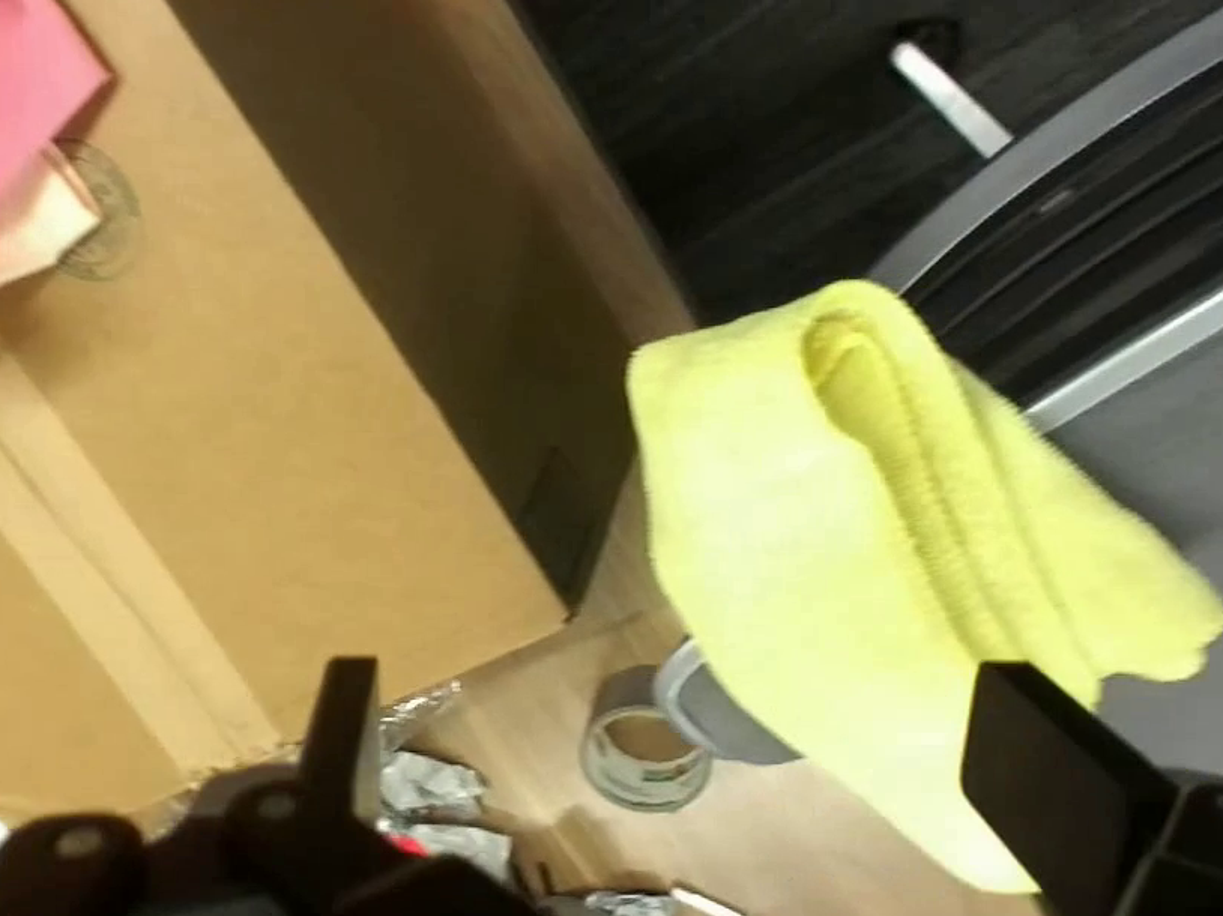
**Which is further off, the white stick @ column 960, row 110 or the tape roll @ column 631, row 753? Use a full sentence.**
Between the tape roll @ column 631, row 753 and the white stick @ column 960, row 110, the one that lies farther from the camera is the white stick.

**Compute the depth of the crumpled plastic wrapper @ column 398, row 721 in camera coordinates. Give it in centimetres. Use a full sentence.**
The photo places the crumpled plastic wrapper @ column 398, row 721 at a depth of 79.2 centimetres.

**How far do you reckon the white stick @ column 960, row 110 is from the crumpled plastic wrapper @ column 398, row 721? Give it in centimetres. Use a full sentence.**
distance from the white stick @ column 960, row 110 to the crumpled plastic wrapper @ column 398, row 721 is roughly 82.8 centimetres

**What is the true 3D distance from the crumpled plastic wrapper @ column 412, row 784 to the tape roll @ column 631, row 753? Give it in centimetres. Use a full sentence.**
Going straight from the crumpled plastic wrapper @ column 412, row 784 to the tape roll @ column 631, row 753 covers 17.5 centimetres.

